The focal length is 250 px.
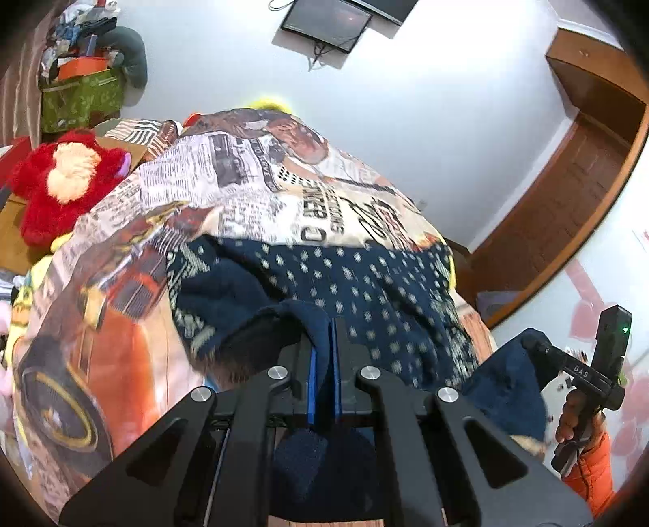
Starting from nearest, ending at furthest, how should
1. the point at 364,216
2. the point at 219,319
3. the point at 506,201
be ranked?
the point at 219,319
the point at 364,216
the point at 506,201

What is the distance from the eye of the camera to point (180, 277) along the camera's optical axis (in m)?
0.278

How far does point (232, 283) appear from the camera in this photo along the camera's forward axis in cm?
29.1

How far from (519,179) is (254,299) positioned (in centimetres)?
253.9

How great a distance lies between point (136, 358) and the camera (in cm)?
18.9

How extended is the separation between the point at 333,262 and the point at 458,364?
255 mm

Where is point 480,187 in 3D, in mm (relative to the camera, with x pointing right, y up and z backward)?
(1331, 643, -1794)

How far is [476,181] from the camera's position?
68.87 inches

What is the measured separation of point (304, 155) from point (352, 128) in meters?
0.953

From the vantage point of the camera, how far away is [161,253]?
11.04 inches

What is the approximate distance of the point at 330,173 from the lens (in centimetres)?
66.2

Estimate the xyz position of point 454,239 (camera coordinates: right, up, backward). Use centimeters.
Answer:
(128.0, 21.6, -226.0)

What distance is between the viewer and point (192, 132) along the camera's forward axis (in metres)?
0.480

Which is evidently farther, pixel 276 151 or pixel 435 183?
pixel 435 183

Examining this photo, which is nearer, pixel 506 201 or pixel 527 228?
pixel 527 228

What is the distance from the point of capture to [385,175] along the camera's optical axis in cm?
166.9

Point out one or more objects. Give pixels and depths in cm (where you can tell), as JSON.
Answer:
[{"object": "red plush toy", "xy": [61, 183]}, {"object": "navy knit sweater", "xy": [365, 284], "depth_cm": 36.3}, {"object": "green box", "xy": [81, 97]}, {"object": "printed blanket", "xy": [227, 183], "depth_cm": 46.2}, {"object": "door", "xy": [576, 178]}]

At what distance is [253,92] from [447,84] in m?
1.193
